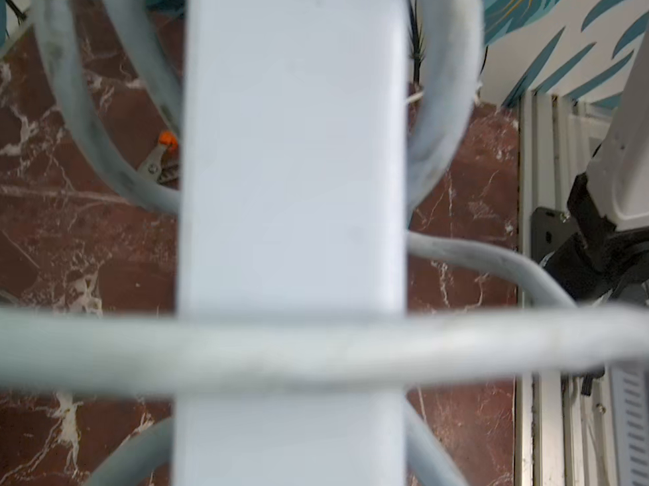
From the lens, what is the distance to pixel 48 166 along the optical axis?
0.51 meters

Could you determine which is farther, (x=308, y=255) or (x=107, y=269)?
(x=107, y=269)

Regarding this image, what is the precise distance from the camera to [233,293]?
4.9 centimetres

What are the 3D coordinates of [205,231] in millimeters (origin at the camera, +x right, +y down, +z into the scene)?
(-14, -1, 49)

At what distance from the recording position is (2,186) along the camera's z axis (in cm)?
48.4

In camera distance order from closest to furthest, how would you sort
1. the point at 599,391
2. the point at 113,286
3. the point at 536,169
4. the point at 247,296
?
the point at 247,296 → the point at 113,286 → the point at 599,391 → the point at 536,169

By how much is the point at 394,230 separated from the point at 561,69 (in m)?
0.76

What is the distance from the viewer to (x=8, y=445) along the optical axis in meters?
0.34

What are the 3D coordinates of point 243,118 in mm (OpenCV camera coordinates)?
(-9, -13, 52)

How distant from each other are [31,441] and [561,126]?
750mm

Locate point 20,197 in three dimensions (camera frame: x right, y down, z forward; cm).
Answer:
(-34.4, -4.7, 48.1)

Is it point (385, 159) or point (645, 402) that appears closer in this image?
point (385, 159)

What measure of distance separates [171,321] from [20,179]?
56.0 centimetres

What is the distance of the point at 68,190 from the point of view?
0.50 meters

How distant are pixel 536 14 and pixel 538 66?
2.95 inches

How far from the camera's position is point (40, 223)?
46.7 centimetres

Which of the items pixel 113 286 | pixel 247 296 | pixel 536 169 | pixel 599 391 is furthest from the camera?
pixel 536 169

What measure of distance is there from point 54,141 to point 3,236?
0.14m

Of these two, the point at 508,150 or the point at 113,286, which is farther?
the point at 508,150

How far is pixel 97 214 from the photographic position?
485mm

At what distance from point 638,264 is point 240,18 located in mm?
449

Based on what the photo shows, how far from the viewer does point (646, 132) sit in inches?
12.69

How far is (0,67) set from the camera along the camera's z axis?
586 mm
